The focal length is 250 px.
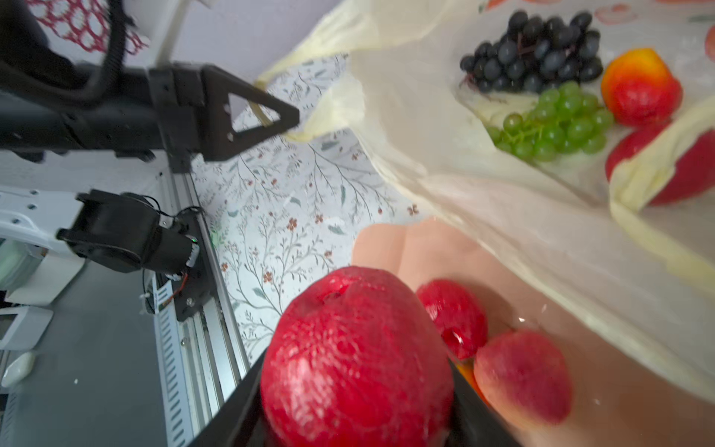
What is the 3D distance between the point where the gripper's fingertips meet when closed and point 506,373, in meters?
0.126

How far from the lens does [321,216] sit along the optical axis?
35.7 cm

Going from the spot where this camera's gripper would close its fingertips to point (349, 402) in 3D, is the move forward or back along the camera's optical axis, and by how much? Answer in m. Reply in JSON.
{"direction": "back", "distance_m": 0.037}

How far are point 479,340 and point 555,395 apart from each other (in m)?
0.048

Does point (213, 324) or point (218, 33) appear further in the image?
point (218, 33)

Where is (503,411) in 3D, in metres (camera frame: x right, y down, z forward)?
(0.098, 0.118, 0.164)

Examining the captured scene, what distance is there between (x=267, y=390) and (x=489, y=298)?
21.7 cm

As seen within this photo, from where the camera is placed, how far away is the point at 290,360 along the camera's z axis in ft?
0.212

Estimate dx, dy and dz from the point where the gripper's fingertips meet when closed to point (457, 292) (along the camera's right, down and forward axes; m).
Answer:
(0.080, 0.003, 0.100)

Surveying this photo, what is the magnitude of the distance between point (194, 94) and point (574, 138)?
33.3 cm

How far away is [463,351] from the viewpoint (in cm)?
19.0

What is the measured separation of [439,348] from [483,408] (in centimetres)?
1.6

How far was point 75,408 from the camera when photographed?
39.4 centimetres

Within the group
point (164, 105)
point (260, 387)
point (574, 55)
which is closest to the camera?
point (260, 387)

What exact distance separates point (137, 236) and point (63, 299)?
447 mm

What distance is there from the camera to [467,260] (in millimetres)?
235

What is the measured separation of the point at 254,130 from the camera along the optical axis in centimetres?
22.2

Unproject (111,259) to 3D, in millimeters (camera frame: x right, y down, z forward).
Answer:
(-305, 47, 313)

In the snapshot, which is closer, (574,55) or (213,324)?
(574,55)

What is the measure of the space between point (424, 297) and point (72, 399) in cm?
59.2

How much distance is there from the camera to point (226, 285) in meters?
0.375

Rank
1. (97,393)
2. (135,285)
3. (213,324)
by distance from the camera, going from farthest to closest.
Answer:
1. (135,285)
2. (97,393)
3. (213,324)

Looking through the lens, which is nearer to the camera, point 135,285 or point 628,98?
point 628,98

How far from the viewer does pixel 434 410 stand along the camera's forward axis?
2.54 inches

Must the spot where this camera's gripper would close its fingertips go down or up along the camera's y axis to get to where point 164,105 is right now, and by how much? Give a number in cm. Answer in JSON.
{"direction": "up", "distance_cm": 12.2}

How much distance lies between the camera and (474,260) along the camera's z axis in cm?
23.2

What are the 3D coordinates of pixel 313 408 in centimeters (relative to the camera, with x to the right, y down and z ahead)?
(-1.0, 4.2, 5.9)
